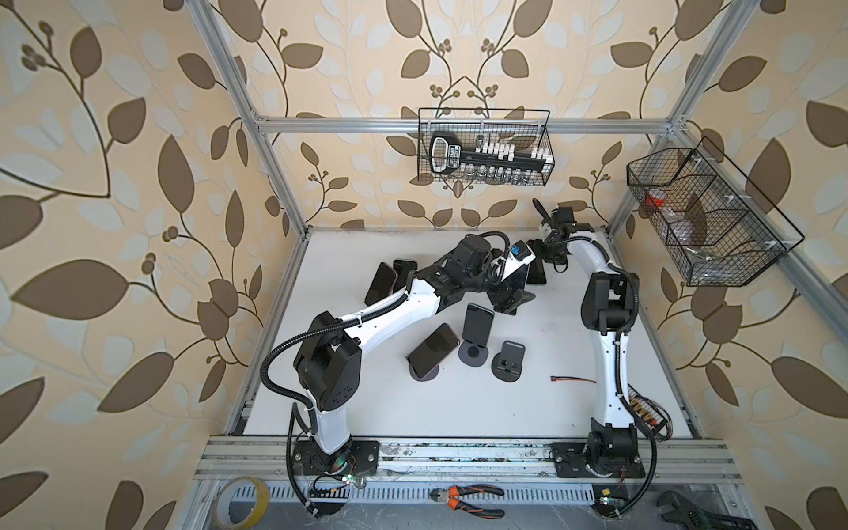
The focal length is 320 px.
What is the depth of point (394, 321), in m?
0.522
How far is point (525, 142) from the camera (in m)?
0.965
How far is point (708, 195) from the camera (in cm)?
78.3
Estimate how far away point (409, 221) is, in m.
1.243
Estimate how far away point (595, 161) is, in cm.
104.5
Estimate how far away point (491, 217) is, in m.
1.231
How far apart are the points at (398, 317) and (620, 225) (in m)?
1.037
